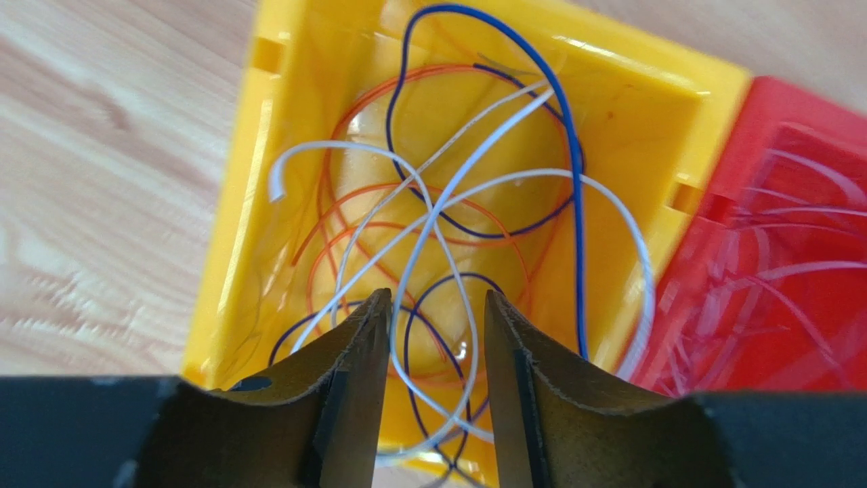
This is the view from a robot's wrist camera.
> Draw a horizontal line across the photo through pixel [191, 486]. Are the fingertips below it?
no
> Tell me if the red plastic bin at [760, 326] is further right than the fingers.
yes
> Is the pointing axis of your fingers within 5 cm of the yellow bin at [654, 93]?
no
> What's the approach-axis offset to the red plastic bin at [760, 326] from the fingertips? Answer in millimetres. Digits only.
22
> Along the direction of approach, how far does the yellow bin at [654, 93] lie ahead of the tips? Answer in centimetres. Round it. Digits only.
3
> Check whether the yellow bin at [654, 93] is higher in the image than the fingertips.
yes
